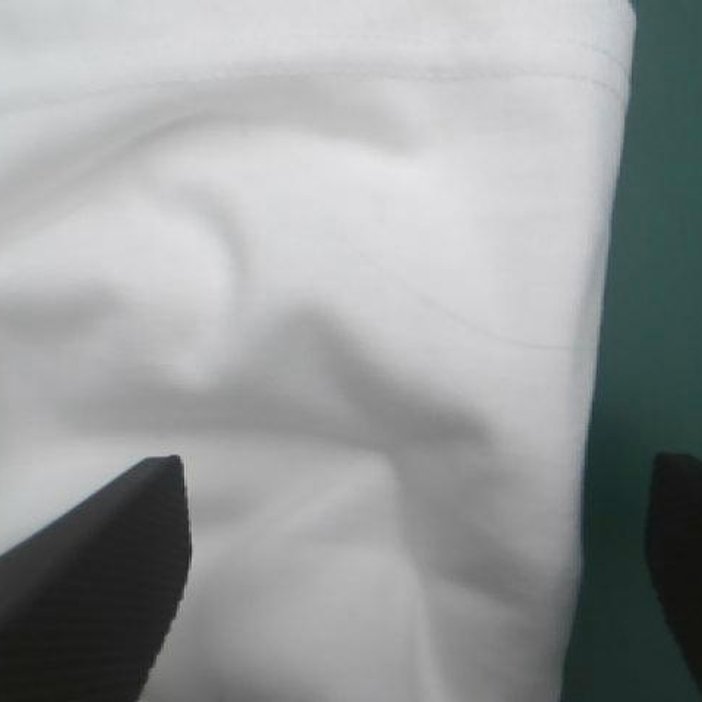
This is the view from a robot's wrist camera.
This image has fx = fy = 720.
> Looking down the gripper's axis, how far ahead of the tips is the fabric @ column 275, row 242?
Approx. 6 centimetres.
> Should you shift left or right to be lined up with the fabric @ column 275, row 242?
Left.
